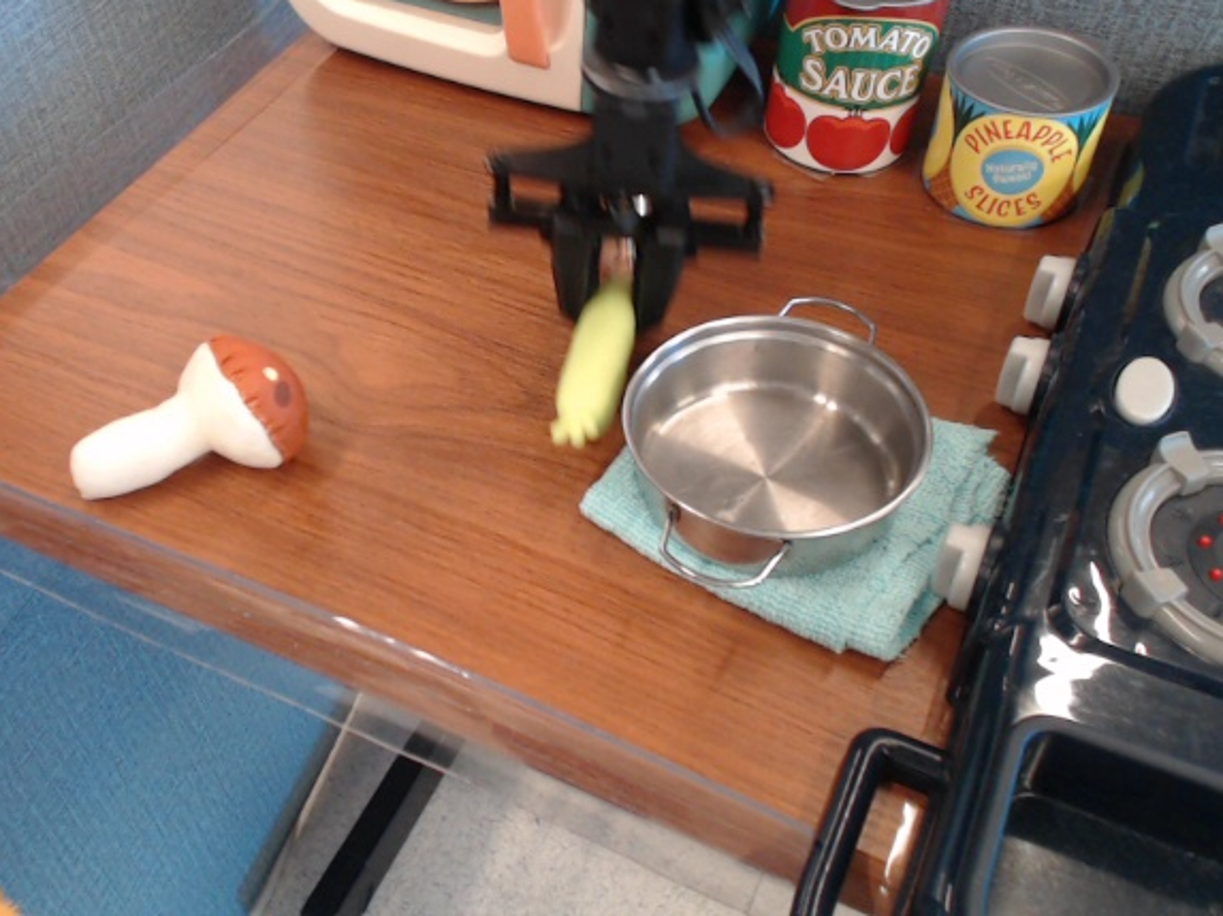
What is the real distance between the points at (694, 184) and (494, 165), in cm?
7.1
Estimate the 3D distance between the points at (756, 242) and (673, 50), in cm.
8.9
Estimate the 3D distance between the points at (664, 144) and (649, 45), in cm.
3.8
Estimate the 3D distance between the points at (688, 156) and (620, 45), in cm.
6.4
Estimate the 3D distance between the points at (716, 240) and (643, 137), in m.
0.055
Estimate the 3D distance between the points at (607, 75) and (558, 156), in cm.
5.0
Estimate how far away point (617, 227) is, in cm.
47.0
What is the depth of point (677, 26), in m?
0.401
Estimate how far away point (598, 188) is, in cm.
45.0
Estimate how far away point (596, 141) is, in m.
0.437
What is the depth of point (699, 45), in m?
0.412
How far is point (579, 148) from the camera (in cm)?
46.5
